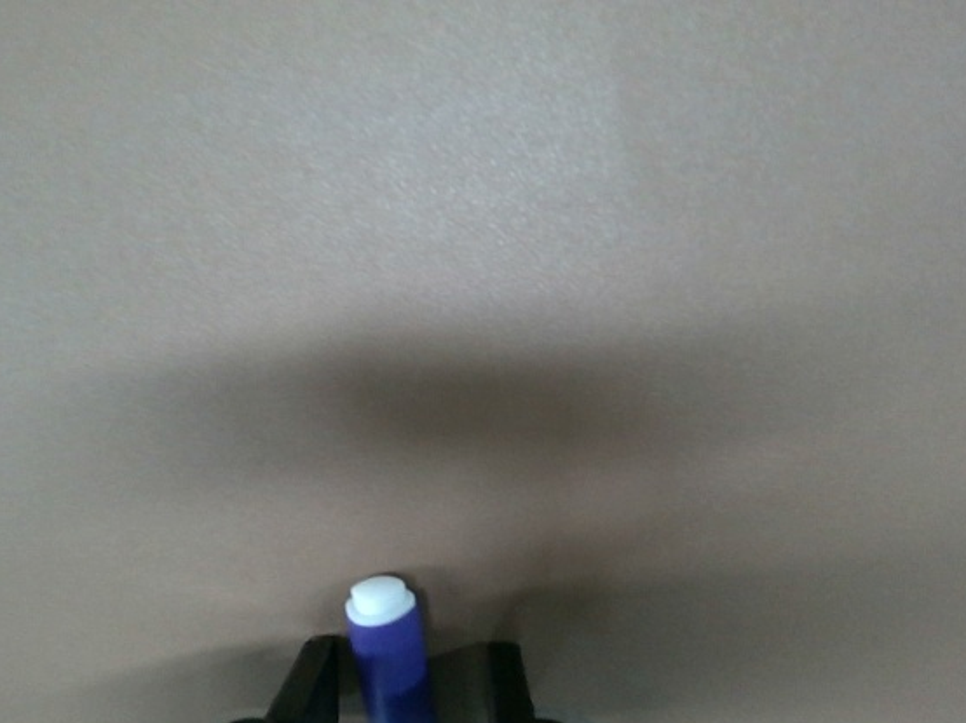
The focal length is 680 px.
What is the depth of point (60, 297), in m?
0.139
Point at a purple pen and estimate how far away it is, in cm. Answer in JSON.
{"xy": [384, 622], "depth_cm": 14.1}
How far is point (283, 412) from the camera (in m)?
0.143
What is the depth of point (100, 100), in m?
0.131
